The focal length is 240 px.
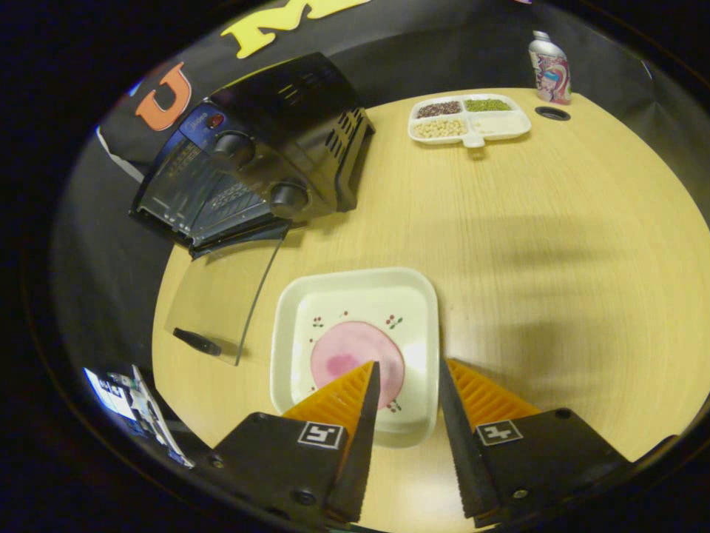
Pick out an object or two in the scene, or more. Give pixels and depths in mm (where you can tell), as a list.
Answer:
- white square plate (349, 304): 206 mm
- can (550, 68)
- oven (283, 126): 163 mm

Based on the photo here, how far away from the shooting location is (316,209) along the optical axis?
0.232 metres

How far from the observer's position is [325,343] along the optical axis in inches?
7.80

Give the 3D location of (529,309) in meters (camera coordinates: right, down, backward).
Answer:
(0.119, 0.034, -0.130)

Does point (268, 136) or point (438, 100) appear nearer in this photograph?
point (268, 136)

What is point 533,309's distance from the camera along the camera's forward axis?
129 mm

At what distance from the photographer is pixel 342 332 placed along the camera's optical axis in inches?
7.67

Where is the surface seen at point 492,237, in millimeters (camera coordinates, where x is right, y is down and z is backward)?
(109, -27, -167)

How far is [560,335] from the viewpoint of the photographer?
0.110 metres

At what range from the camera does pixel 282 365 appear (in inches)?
8.03

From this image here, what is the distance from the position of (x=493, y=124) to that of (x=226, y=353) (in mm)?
481

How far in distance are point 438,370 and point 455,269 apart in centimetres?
8.8

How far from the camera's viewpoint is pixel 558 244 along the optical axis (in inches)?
5.31

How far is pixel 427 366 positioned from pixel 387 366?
0.102 ft

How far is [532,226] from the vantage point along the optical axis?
15.2 centimetres

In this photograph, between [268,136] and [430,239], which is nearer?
[268,136]

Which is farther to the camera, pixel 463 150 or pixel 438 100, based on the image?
pixel 438 100

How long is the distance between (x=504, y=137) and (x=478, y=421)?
0.987 ft
